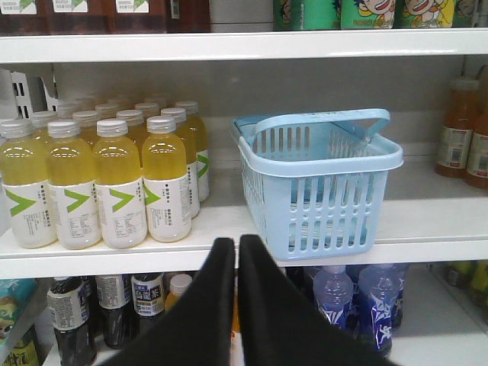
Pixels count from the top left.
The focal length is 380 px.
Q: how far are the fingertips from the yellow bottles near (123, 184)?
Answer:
16.8 inches
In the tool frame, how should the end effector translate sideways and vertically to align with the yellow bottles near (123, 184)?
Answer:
left 5.8 inches, down 5.5 inches
